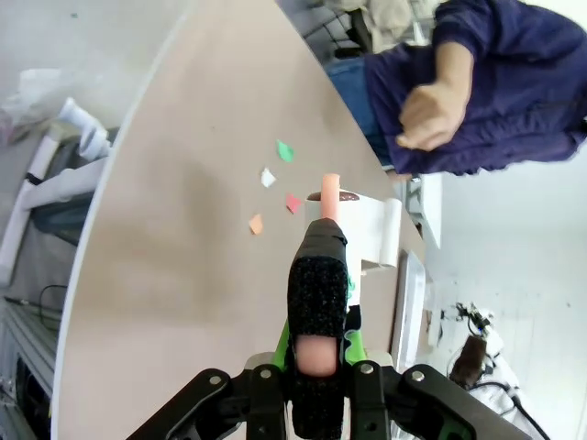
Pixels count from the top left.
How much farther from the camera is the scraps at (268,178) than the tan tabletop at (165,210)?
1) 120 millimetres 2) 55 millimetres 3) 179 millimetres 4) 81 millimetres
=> 1
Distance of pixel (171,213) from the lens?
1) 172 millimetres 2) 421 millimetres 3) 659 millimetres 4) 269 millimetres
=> 4
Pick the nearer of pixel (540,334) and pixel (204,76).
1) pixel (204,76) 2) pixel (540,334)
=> 1
